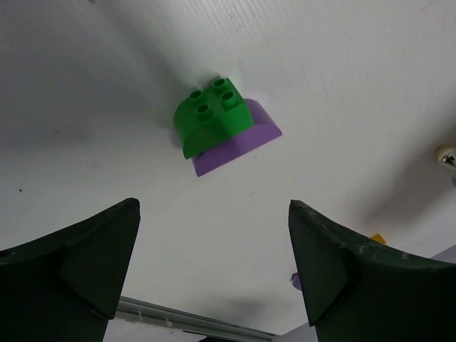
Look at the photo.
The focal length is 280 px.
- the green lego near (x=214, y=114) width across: 4.6 cm.
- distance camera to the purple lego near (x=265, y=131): 18.1 cm.
